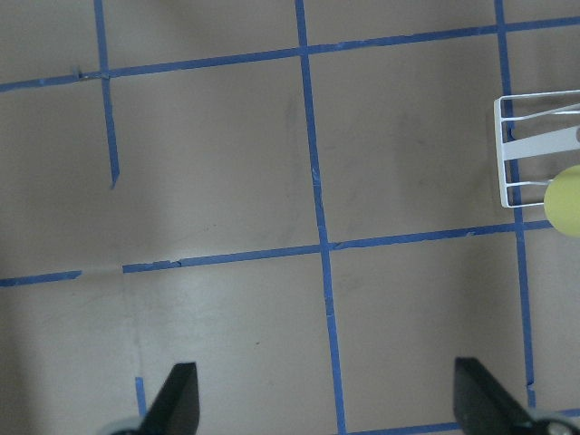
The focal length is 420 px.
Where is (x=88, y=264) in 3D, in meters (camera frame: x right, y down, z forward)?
(-0.251, 0.058, 0.520)

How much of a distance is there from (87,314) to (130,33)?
13.68 inches

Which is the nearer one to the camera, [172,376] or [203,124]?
[172,376]

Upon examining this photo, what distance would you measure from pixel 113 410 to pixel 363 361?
0.319 meters

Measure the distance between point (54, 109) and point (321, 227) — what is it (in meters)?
0.355

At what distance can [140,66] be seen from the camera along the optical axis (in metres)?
0.508

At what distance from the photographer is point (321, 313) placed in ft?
1.699

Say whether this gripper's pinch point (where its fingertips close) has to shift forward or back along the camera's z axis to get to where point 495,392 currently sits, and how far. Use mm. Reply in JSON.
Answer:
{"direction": "back", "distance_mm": 41}

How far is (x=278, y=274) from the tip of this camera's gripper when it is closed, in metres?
0.358

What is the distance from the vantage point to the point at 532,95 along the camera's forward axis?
0.497 metres

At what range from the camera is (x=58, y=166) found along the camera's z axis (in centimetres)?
51.5

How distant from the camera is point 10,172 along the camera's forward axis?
20.31 inches

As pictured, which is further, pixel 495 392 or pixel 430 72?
pixel 430 72

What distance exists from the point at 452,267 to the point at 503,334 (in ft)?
0.342

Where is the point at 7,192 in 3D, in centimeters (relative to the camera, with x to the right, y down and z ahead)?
(-35.0, -3.1, 51.7)

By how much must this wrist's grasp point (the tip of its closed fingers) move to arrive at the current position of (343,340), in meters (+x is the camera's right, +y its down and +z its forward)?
(0.051, 0.093, 0.359)

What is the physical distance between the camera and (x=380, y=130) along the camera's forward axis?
1.661 ft

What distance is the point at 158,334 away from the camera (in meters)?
0.523

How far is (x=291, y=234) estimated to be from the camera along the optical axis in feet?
1.686

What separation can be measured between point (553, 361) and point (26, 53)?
745 millimetres

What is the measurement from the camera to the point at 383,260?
0.514 m

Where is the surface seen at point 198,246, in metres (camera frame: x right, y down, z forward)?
(-0.114, 0.036, 0.517)

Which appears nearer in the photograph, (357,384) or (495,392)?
(495,392)

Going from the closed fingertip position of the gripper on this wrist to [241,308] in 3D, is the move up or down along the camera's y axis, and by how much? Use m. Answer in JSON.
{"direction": "down", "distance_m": 0.055}

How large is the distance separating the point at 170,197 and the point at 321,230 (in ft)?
0.616
